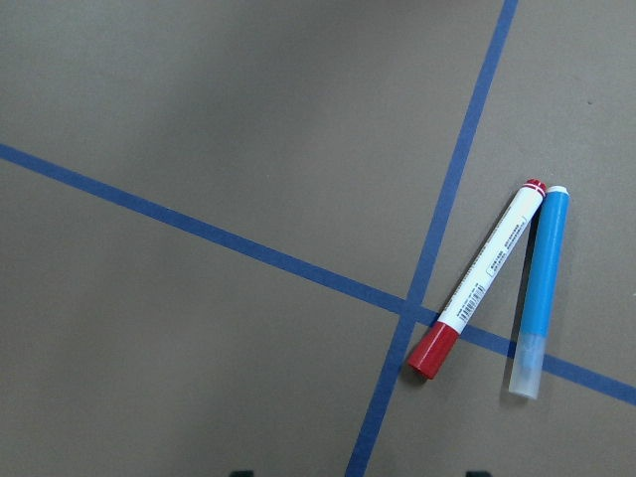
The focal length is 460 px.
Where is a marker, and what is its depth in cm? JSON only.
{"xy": [427, 358], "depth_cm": 26.1}
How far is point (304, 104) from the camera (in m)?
0.329
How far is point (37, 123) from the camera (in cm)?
33.1
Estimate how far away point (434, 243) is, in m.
0.294
